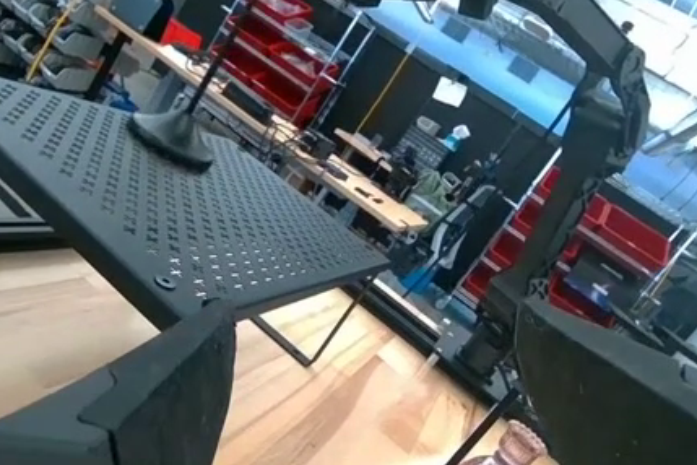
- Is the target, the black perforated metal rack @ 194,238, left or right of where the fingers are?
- Left.
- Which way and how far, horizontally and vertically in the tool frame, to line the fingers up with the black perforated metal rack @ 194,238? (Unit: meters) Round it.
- 0.09 meters to the left; 0.04 meters down.
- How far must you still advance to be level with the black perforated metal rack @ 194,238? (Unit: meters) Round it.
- 0.17 meters.
